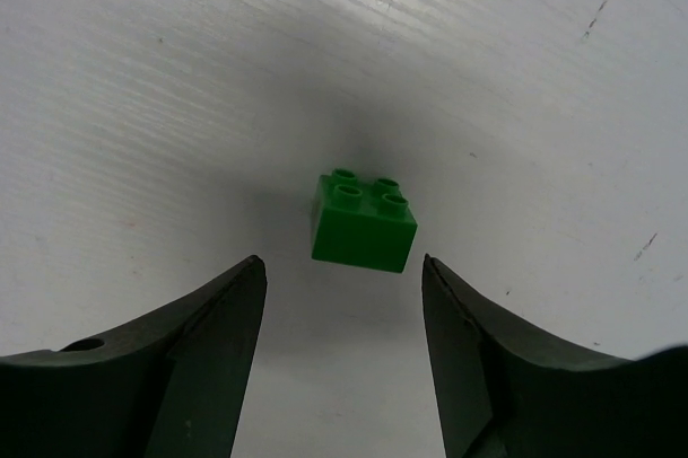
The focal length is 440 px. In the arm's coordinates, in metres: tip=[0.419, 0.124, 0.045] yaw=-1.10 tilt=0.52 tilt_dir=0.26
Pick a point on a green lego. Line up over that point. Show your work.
Green lego: pixel (363, 221)
Going straight down, the gripper lands at: (343, 266)
Gap right in the image ~ 0.006 m
Gap up in the image ~ 0.017 m
Image right, in the arm's axes = (cos(yaw), sin(yaw)) = (cos(-1.10), sin(-1.10)) = (0.454, -0.891)
Image up, in the arm's axes = (-sin(yaw), cos(yaw)) = (0.891, 0.454)
Move = gap right * image right + gap up * image up = 0.006 * (0.454, -0.891) + 0.017 * (0.891, 0.454) = (0.018, 0.002) m
New position = tip + move = (0.419, 0.124) + (0.018, 0.002) = (0.437, 0.126) m
Distance to move = sqrt(0.018**2 + 0.002**2) = 0.018 m
Lined up before moving (within 0.02 m)? 0.018 < 0.02, so yes
